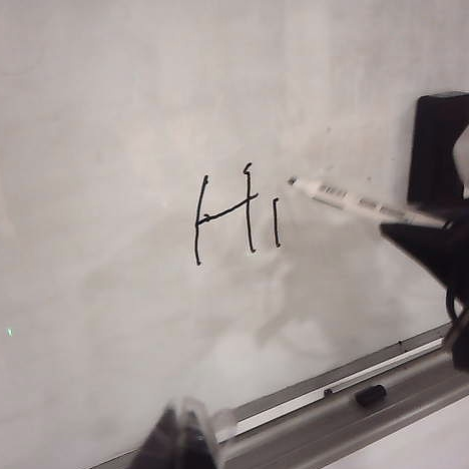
Does the end effector have to travel left to line up with the marker @ (353,200)?
(a) Yes
(b) No
b
If the gripper moves 40 centimeters in the direction it points, is it still short of the marker @ (353,200), or not?
(a) No
(b) Yes
a
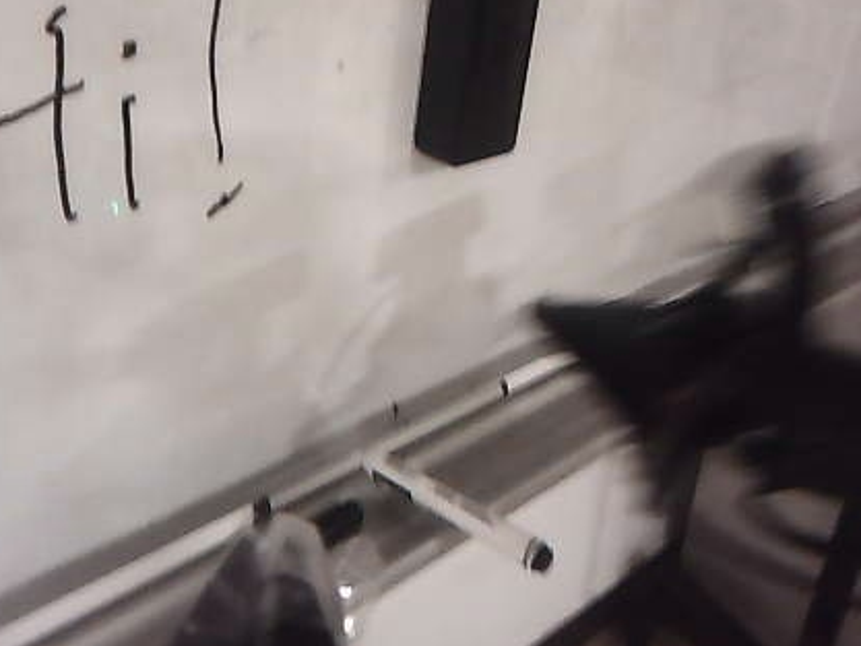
Does the end effector have to travel left to line up with the marker @ (467,510)?
(a) Yes
(b) No
b
If the gripper moves 58 centimeters in the direction it points, is it still short of the marker @ (467,510), or not?
(a) Yes
(b) No
b
